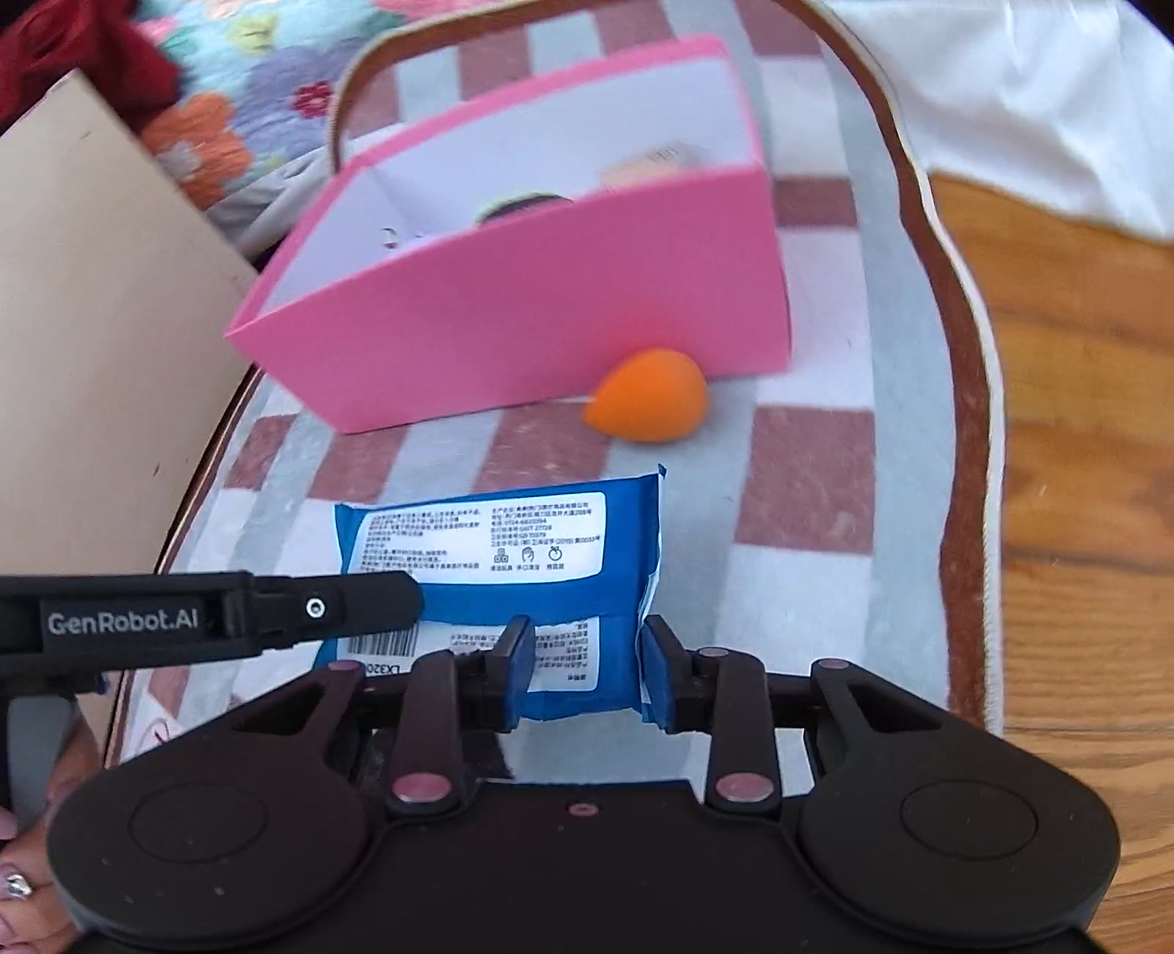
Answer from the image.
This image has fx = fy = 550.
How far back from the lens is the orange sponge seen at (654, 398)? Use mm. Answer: 226
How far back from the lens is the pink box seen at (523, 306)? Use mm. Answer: 215
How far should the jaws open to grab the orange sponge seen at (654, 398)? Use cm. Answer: 4.9
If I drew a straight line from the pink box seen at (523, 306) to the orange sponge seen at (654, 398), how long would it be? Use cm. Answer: 6.7
